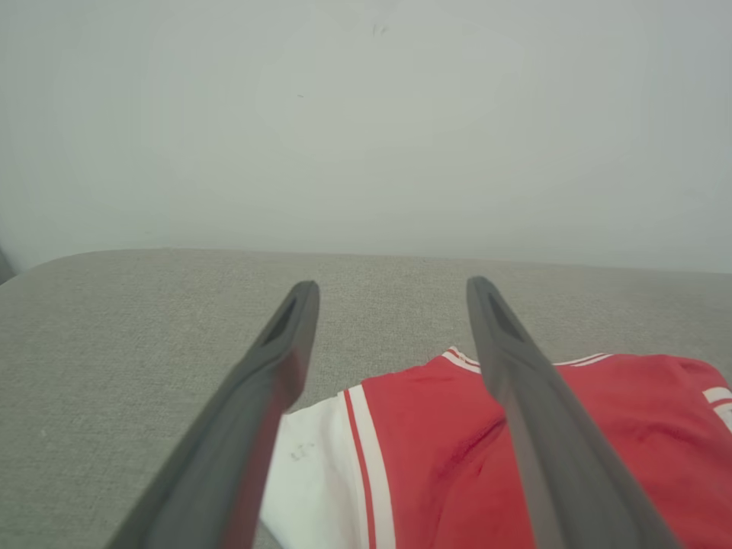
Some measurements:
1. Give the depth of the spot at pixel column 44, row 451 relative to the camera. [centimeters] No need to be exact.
25 cm
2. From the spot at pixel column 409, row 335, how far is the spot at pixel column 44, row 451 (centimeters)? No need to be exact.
26 cm
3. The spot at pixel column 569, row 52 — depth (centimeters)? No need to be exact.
48 cm
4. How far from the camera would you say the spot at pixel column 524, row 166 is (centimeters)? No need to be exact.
57 cm
